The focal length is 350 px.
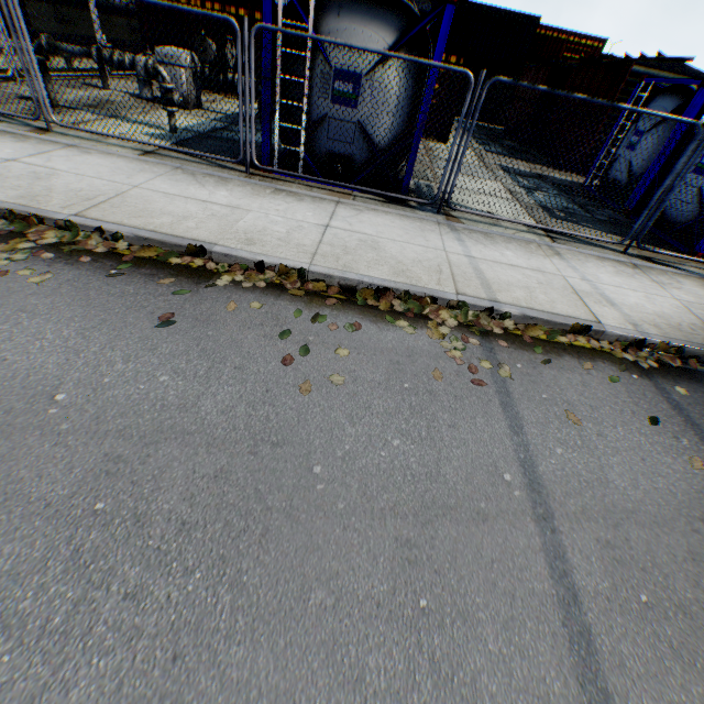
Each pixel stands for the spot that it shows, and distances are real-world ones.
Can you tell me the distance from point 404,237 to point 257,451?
4294 millimetres

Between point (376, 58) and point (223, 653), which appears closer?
point (223, 653)

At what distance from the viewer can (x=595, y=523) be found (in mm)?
2512

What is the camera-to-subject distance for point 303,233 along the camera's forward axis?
16.5 feet

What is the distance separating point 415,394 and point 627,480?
1820mm

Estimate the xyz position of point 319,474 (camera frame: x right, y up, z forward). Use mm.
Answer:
(-224, -848, 2434)

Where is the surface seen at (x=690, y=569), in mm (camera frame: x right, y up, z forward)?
(2273, -1460, 2365)

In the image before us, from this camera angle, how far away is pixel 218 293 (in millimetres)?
3898

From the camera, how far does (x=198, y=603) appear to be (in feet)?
5.84

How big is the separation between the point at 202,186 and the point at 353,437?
5221mm

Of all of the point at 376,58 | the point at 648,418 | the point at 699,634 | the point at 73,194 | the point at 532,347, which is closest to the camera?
the point at 699,634

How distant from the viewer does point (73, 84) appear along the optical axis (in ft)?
35.1

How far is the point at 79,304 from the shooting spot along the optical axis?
337cm

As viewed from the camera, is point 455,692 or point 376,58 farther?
point 376,58

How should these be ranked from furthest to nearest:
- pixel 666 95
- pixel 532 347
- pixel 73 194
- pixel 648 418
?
pixel 666 95 > pixel 73 194 > pixel 532 347 > pixel 648 418

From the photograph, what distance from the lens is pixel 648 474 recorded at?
2.94 m

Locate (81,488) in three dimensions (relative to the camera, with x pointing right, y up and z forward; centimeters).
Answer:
(-161, -82, 210)

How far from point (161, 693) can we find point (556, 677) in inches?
74.7

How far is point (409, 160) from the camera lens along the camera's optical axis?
6.64m

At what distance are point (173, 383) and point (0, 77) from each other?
12.1 metres

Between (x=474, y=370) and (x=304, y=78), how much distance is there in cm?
589

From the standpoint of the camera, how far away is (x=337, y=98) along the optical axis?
617 cm
